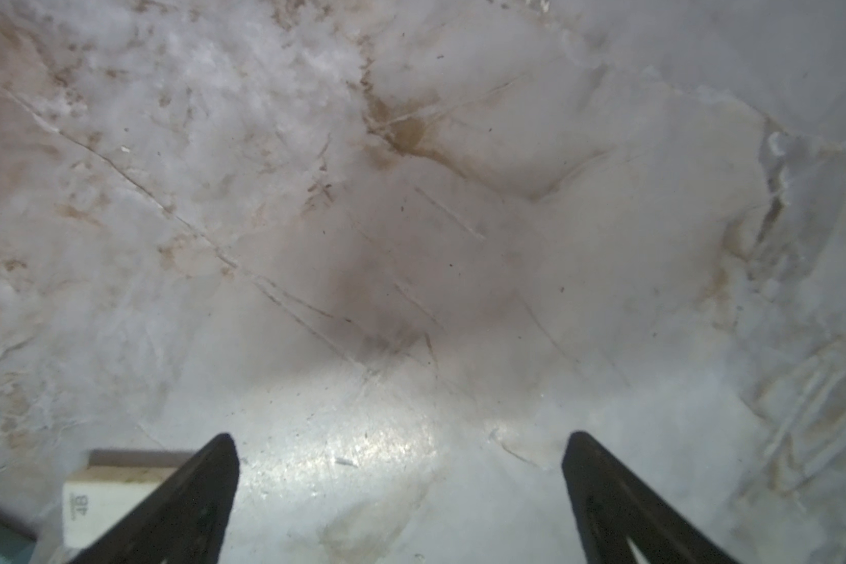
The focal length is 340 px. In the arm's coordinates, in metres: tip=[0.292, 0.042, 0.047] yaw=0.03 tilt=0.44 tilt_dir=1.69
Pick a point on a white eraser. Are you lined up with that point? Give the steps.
White eraser: pixel (117, 492)
Spot straight below the gripper: (409, 397)
Gap right in the image ≈ -0.105 m
Gap up in the image ≈ -0.031 m
Image right, in the arm's axes = (cos(yaw), sin(yaw)) = (cos(0.03), sin(0.03)) = (1.000, 0.030)
Image up, in the arm's axes = (-sin(yaw), cos(yaw)) = (-0.030, 1.000)
Move = gap right × image right + gap up × image up = -0.105 × (1.000, 0.030) + (-0.031) × (-0.030, 1.000) = (-0.104, -0.034) m
Goal = tip + move = (0.292, 0.042) + (-0.104, -0.034) = (0.188, 0.008) m
Length of the move = √((-0.104)² + (-0.034)²) = 0.109 m
Lined up (within 0.02 m)? 0.109 ≥ 0.02, so no
